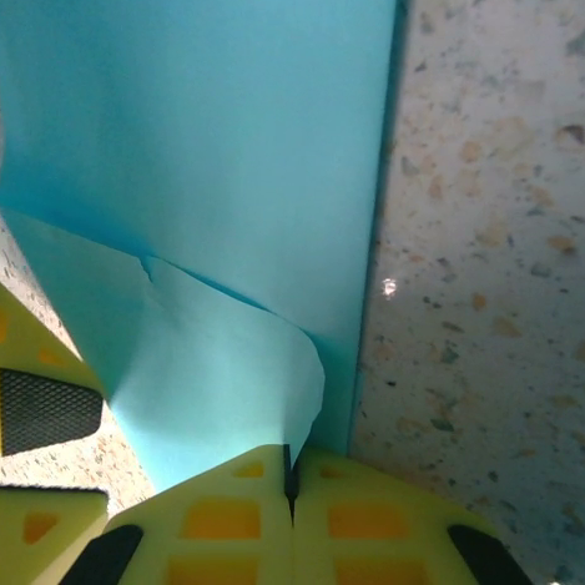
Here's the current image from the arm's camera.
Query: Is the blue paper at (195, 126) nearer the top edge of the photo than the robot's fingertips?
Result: Yes
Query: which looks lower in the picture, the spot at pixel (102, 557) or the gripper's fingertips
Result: The spot at pixel (102, 557)
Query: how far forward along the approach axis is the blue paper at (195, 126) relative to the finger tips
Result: Approx. 0.013 meters
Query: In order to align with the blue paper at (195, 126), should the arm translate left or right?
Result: Left
